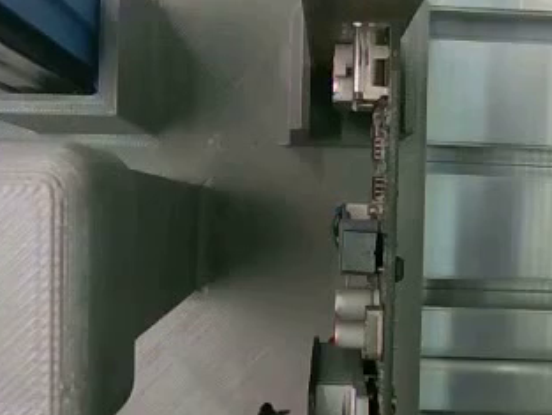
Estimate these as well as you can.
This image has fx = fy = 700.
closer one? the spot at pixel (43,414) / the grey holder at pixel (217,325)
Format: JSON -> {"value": "spot at pixel (43,414)"}
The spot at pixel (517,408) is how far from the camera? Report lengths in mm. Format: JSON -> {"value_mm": 205}
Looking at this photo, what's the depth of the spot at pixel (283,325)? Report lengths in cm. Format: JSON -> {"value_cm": 20.2}
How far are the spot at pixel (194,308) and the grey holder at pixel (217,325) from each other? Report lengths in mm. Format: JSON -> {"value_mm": 8}
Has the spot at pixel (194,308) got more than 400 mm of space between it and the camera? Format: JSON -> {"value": false}
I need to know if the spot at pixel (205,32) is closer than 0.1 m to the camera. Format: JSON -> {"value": false}
